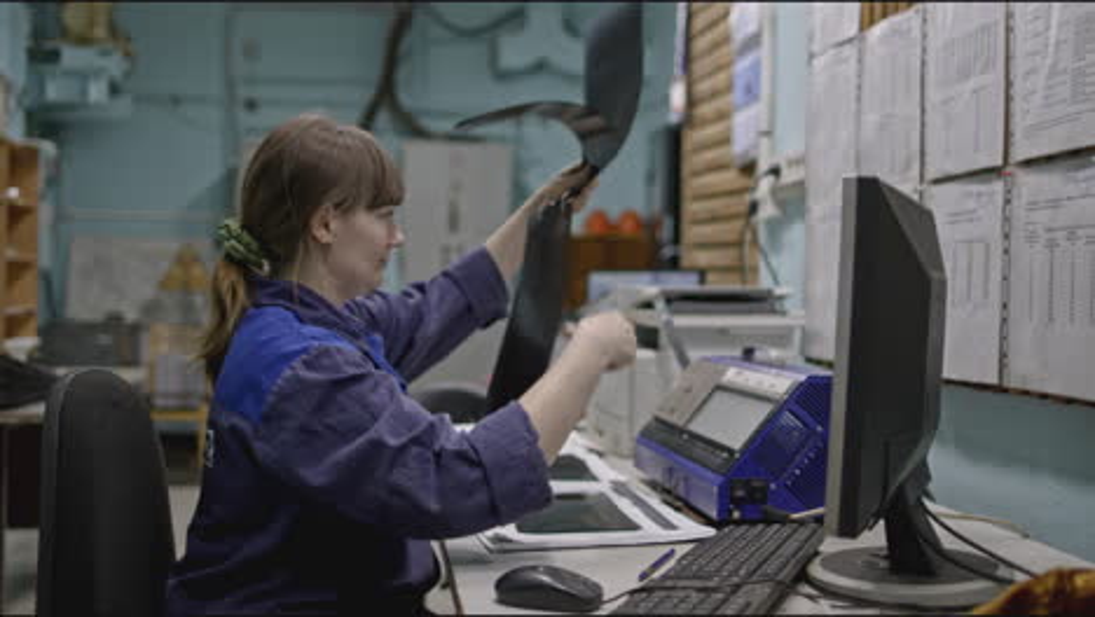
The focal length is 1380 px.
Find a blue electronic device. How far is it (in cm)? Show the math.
Pixel: (740, 438)
Endpoints: (635, 449), (827, 428)
Apparent span = sqrt((827 - 635)^2 + (449 - 428)^2) = 193 px
Physical span ≈ 24.0 cm
Depth = focal length * physical span / apparent span = 1380 * 24.0 / 193 = 171.6 cm
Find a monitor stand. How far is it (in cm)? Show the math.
Pixel: (906, 566)
Endpoints: (815, 559), (1009, 573)
Apparent span = sqrt((1009 - 815)^2 + (573 - 559)^2) = 195 px
Physical span ≈ 19.7 cm
Depth = focal length * physical span / apparent span = 1380 * 19.7 / 195 = 139.4 cm
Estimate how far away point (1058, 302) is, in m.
1.75
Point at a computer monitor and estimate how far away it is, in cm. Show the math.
Pixel: (887, 407)
Endpoints: (873, 178), (897, 599)
Apparent span = sqrt((897 - 873)^2 + (599 - 178)^2) = 422 px
Physical span ≈ 40.4 cm
Depth = focal length * physical span / apparent span = 1380 * 40.4 / 422 = 132.1 cm
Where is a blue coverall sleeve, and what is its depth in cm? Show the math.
Pixel: (396, 452)
Endpoints: (265, 412), (548, 501)
Apparent span = sqrt((548 - 265)^2 + (501 - 412)^2) = 297 px
Physical span ≈ 29.5 cm
Depth = focal length * physical span / apparent span = 1380 * 29.5 / 297 = 137.1 cm
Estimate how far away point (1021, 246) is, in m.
1.83
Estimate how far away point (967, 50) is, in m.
1.96
